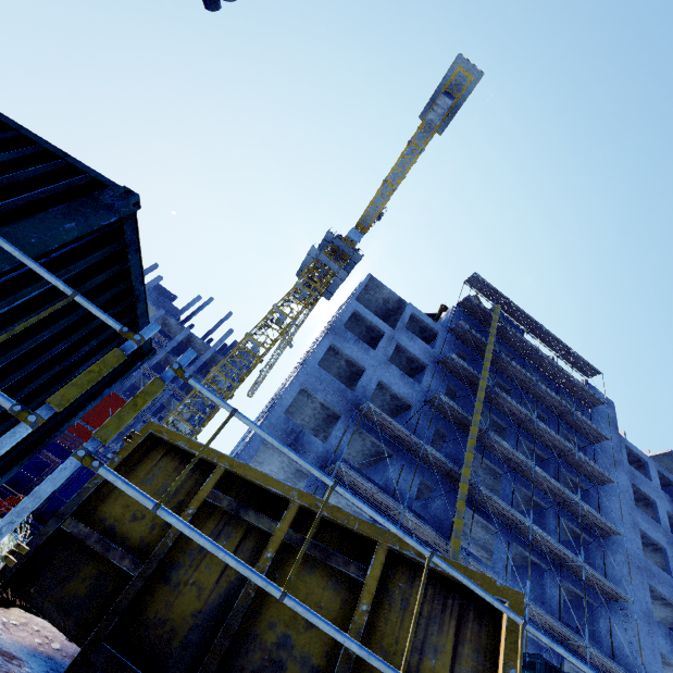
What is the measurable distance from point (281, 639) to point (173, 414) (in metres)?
27.5

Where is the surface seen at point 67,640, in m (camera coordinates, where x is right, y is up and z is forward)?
(-2.15, -2.44, 2.73)

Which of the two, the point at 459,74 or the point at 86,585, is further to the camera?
the point at 459,74

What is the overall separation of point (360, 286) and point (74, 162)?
24996mm

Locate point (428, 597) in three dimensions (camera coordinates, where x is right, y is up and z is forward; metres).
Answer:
(0.68, -1.91, 2.53)

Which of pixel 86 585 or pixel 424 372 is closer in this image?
pixel 86 585

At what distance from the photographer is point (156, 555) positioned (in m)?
2.70

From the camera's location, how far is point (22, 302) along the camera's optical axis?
2.66 m

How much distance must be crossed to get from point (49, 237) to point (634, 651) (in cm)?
3367

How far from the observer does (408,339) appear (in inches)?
1044

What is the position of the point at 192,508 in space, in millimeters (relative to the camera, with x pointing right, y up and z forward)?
(-1232, -1481, 2962)

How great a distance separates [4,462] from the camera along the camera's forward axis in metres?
3.37

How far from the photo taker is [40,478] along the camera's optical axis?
1034 centimetres

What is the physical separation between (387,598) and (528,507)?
29.1m

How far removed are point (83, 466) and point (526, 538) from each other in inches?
955

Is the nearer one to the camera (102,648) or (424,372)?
(102,648)

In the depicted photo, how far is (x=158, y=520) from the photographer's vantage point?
2.95 m

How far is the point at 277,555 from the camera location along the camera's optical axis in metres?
2.74

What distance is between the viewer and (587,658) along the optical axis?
57.0 ft

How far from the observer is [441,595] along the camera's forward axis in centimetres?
254

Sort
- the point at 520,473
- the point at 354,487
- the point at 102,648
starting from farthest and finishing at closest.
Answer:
the point at 520,473, the point at 354,487, the point at 102,648

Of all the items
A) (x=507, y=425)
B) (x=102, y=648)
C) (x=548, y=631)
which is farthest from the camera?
(x=507, y=425)

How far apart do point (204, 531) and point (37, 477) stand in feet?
36.7
